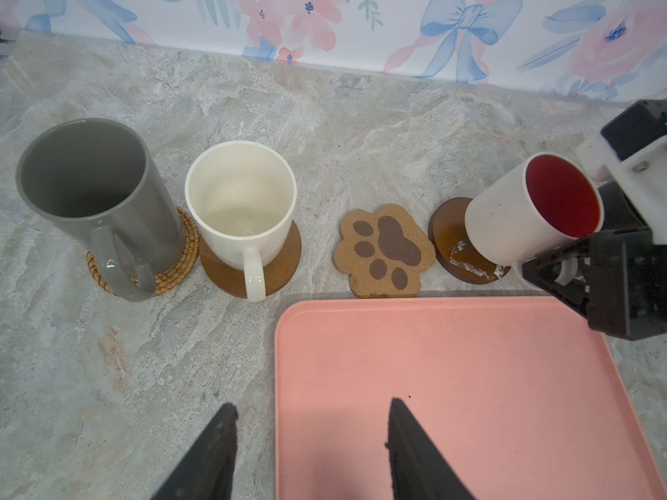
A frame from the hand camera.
If the cream-white mug at (240, 190) were spun around to face directly toward the grey mug at (90, 183), which side of the picture would it be facing, left or right? left
Suppose the woven rattan coaster at (168, 280) gets bumped rightward in the photo. Does that move it toward the centre? yes
On a slide of this picture viewed from its printed side, which way from the cream-white mug at (240, 190) is the grey mug at (90, 183), right or left? left
